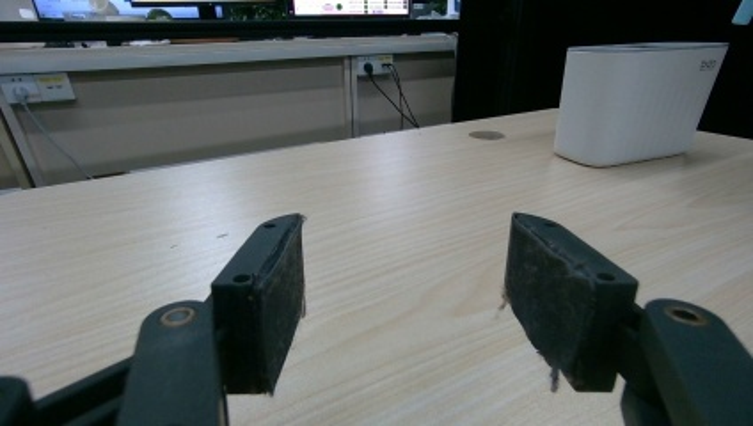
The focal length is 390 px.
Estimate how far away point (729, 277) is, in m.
0.223
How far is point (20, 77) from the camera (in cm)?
112.6
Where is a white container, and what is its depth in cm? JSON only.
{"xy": [633, 100], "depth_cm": 36.3}
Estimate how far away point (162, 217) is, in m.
0.305
